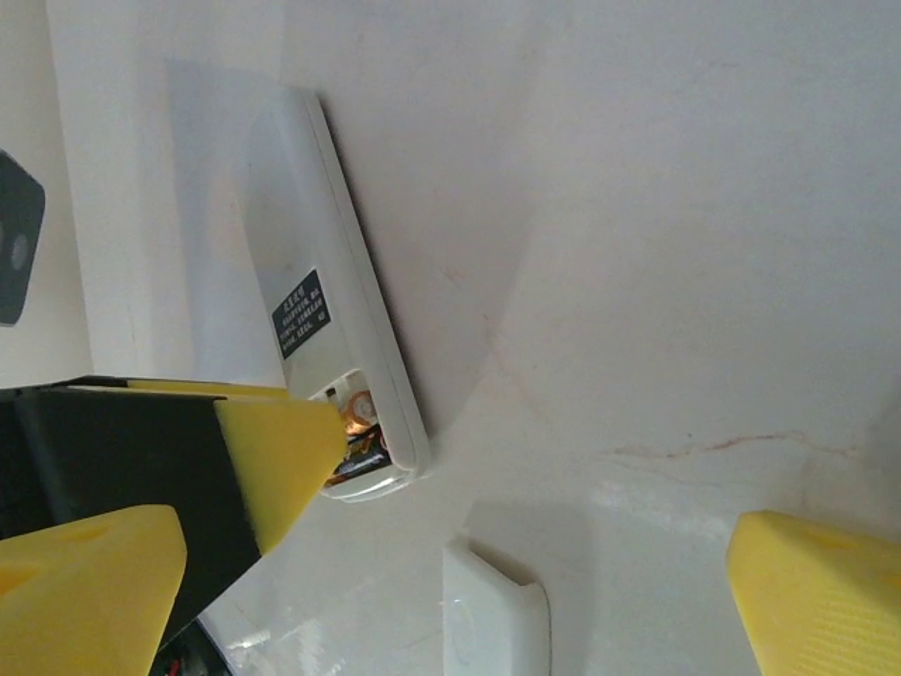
Prompt: how far to strafe and how far to raise or lower to aim at the loose cover @ (493,620)
In cm, please.
Response: right by 1.0 centimeters, then down by 5.8 centimeters

Prompt: Distance from the jaw tips to the loose cover @ (493,620) along the approach axis? In cm, please.
Response: about 2.7 centimeters

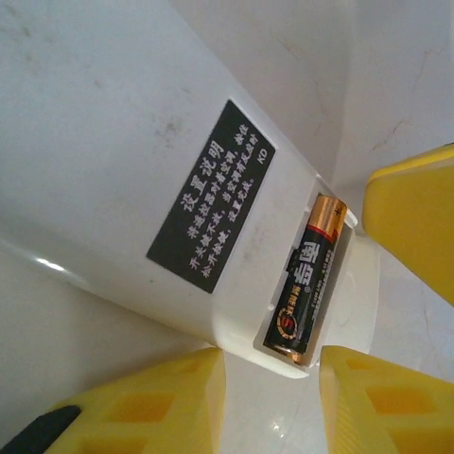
Prompt: how far to strafe and how far to raise or lower to aim at the remote control @ (105,142)
In cm, please.
Response: left by 2.7 centimeters, then up by 5.9 centimeters

